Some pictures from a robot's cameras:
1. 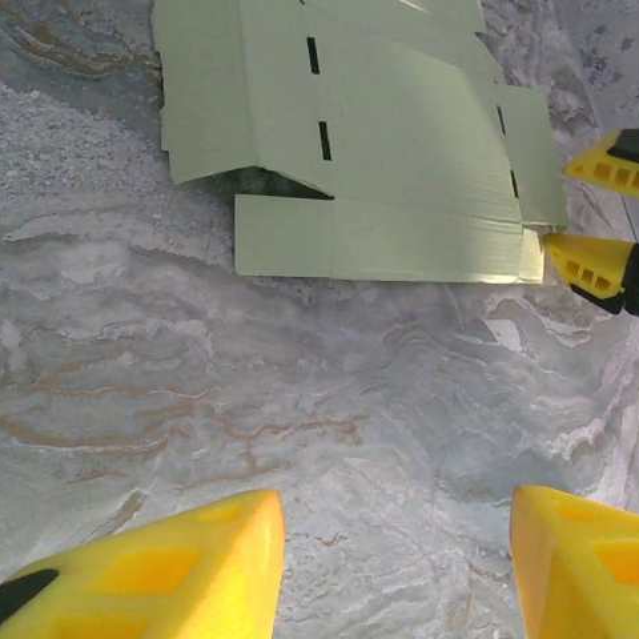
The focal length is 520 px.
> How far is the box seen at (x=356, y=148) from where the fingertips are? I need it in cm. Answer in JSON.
{"value_cm": 20.3}
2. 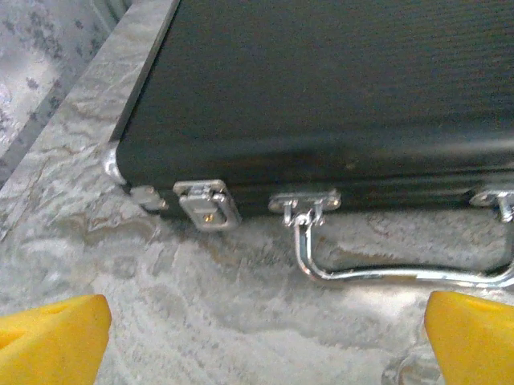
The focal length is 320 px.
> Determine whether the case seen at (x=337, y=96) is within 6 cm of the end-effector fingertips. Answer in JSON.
{"value": false}
